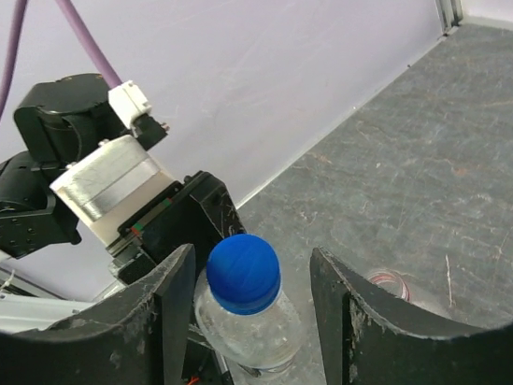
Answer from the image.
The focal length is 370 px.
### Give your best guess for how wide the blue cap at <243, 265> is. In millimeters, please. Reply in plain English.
The blue cap at <243, 265> is approximately 29 millimeters in width.

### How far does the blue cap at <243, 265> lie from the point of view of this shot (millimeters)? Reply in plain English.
The blue cap at <243, 265> is at a depth of 148 millimeters.

